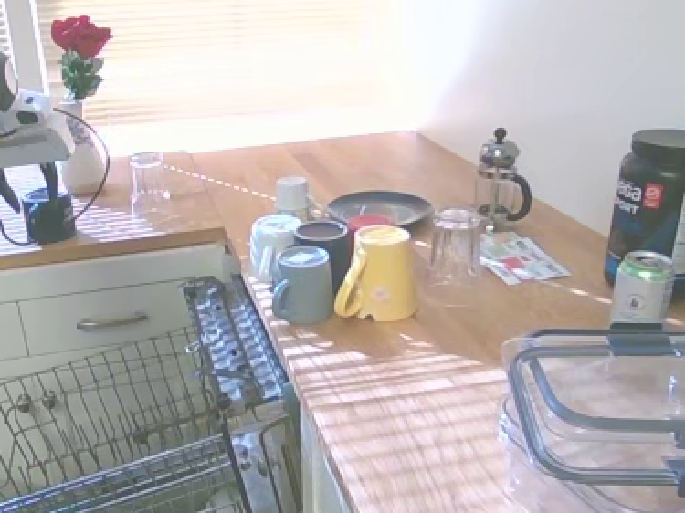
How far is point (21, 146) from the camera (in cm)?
117.5
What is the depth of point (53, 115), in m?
1.165
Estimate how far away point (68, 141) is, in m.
1.180
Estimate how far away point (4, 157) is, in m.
1.189
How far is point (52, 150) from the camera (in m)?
1.176
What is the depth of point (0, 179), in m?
1.225
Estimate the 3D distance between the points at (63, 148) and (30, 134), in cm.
5.6
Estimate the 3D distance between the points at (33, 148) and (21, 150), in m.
0.022
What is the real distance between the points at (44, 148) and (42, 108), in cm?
7.1
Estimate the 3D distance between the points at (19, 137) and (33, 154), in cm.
3.5
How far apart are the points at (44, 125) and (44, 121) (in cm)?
1.0
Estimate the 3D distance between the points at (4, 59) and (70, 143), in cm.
19.3
